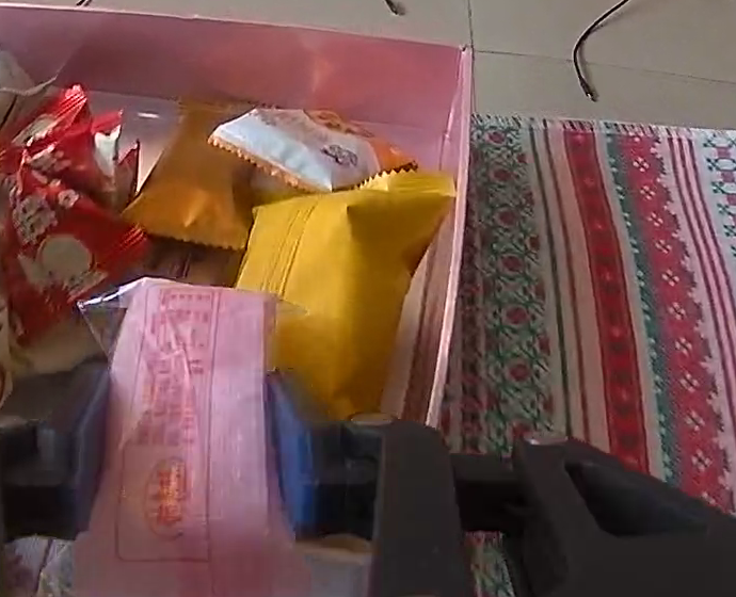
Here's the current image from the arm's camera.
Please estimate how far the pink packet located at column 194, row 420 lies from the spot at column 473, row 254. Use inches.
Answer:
6.8 in
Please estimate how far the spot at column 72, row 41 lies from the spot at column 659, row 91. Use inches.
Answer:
28.7 in
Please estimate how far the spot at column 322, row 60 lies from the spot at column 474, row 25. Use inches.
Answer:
25.9 in
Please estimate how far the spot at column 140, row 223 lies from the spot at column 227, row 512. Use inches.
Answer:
5.5 in
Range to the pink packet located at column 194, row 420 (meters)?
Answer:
0.129 m
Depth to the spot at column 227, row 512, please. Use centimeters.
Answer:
12.0 cm
